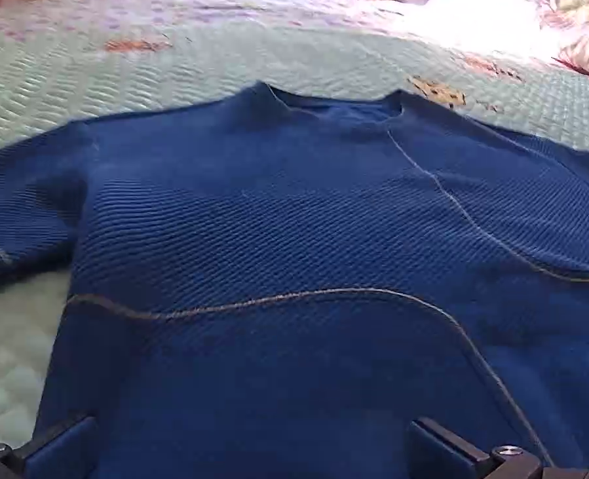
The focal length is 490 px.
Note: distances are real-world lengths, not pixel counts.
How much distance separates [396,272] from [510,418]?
3.49 inches

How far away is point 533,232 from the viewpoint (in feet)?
0.94

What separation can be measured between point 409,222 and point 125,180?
0.517ft

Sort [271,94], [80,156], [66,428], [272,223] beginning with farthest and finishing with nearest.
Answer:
[271,94] > [80,156] > [272,223] > [66,428]

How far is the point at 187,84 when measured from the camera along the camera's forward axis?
0.47 meters

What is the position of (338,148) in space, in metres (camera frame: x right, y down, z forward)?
(0.032, -0.066, 0.351)

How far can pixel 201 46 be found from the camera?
0.62m

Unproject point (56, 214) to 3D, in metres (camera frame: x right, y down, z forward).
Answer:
(-0.125, -0.016, 0.239)

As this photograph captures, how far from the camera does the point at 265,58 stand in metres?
0.58

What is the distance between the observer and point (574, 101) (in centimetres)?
71.6

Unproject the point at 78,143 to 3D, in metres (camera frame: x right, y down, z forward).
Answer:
(-0.148, -0.071, 0.315)

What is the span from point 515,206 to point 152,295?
9.76 inches

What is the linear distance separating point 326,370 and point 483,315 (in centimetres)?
8.5

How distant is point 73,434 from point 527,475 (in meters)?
0.11

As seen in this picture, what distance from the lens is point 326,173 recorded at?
1.022ft

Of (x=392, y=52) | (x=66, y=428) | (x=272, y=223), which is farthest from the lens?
(x=392, y=52)

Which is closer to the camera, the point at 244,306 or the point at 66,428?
the point at 66,428

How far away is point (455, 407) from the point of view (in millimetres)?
166

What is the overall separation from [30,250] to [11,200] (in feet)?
0.21

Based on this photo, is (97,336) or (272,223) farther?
(272,223)

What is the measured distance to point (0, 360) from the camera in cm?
16.6

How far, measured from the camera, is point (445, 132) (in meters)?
0.42

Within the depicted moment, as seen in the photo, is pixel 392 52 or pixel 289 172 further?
pixel 392 52
